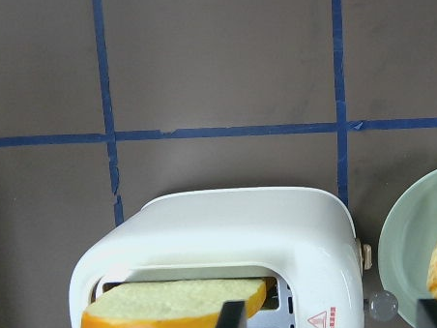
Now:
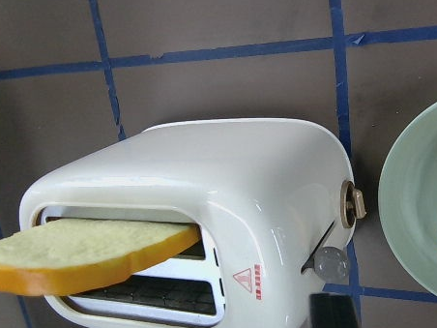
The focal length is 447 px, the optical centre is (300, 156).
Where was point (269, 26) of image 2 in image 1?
[282, 111]
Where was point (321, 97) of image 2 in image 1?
[324, 170]
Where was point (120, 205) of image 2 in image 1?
[200, 265]
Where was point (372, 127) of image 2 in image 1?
[367, 195]
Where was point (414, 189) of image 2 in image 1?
[401, 245]
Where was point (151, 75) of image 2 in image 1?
[160, 149]
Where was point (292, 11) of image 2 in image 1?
[304, 100]
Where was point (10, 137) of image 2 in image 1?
out of view
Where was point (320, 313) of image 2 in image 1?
on the gripper
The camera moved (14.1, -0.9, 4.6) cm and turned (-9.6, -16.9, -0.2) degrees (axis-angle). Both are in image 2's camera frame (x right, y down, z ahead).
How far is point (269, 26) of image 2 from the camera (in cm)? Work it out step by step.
Same point in image 1: (282, 111)
Lens distortion: small
With the camera's turn undone = (282, 111) rotated by (9.6, 16.9, 0.2) degrees = (419, 30)
Parallax in x = 419 − 269 = 150 px
Pixels from centre = 419 − 300 = 119 px
Depth = (focal length × move right − pixels from centre × move ahead) / parallax = (447 × 14.1 − 119 × 4.6) / 150 = (6302.7 − 547.4) / 150 = 5755.3 / 150 = 38.4 cm
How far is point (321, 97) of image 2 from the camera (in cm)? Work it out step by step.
Same point in image 1: (324, 170)
Lens distortion: small
With the camera's turn undone = (324, 170) rotated by (9.6, 16.9, 0.2) degrees = (464, 93)
Parallax in x = 464 − 321 = 143 px
Pixels from centre = 464 − 300 = 164 px
Depth = (focal length × move right − pixels from centre × move ahead) / parallax = (447 × 14.1 − 164 × 4.6) / 143 = (6302.7 − 754.4) / 143 = 5548.3 / 143 = 38.8 cm
